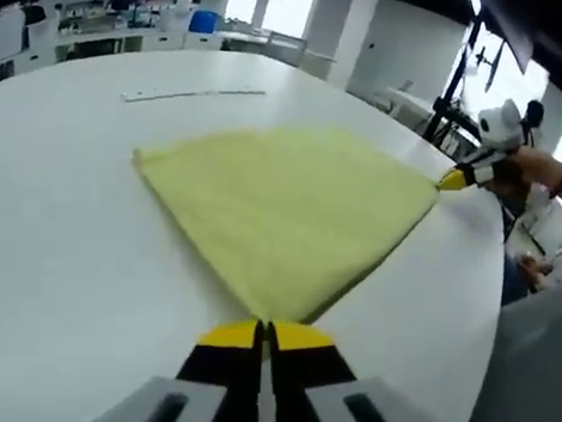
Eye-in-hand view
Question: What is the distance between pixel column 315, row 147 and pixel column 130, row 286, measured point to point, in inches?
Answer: 11.2 inches.

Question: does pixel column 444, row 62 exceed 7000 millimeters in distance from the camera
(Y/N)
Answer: N.

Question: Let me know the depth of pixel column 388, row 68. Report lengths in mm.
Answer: 4127 millimeters.

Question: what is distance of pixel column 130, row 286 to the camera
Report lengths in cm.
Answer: 13.3 centimeters.

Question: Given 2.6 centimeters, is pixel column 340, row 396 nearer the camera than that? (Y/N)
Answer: N.

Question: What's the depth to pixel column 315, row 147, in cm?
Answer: 34.2 centimeters.

